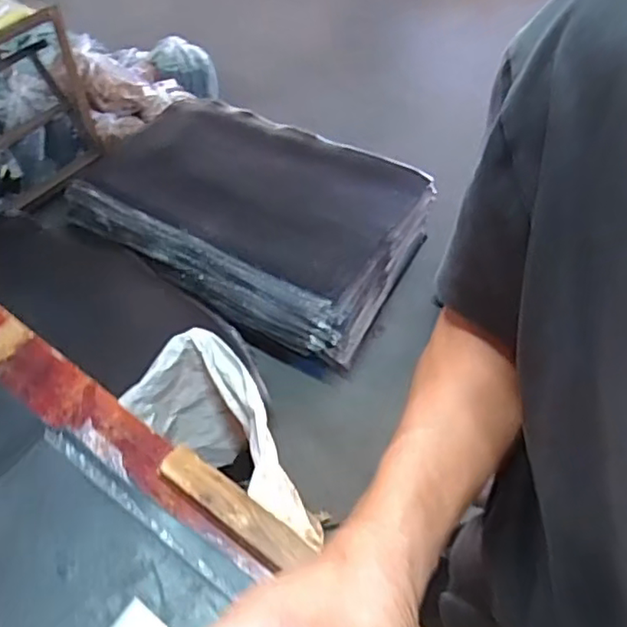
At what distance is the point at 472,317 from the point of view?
0.399 meters

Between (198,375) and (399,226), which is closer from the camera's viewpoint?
(198,375)

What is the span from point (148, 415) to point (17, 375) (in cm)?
44.3

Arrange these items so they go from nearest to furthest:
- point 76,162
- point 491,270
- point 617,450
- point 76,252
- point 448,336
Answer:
point 617,450 → point 491,270 → point 448,336 → point 76,252 → point 76,162

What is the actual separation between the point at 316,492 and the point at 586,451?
122.0cm

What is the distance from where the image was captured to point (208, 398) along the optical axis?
1.203 m

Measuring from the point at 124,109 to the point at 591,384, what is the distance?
2.164 meters

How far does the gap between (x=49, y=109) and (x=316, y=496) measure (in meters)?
1.482

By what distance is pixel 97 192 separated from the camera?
1.666 meters

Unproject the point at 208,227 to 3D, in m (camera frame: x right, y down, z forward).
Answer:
(-0.284, -0.234, 1.596)

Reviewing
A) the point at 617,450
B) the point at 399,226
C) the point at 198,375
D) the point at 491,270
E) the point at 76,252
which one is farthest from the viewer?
the point at 76,252

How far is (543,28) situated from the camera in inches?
9.42

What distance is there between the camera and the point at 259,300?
1.527 metres

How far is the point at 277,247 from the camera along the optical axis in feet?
5.033

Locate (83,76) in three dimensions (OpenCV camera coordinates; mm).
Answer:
(-836, -862, 2061)

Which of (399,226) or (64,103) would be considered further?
(64,103)

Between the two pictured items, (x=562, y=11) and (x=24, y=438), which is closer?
(x=562, y=11)

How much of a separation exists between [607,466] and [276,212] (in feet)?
4.635

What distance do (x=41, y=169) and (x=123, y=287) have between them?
51.9 cm

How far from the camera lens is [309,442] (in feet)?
5.004

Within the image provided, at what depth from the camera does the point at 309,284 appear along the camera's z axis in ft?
4.760

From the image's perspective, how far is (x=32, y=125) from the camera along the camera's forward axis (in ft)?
6.218

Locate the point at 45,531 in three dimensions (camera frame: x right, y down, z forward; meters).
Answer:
(-0.245, 0.194, 0.570)
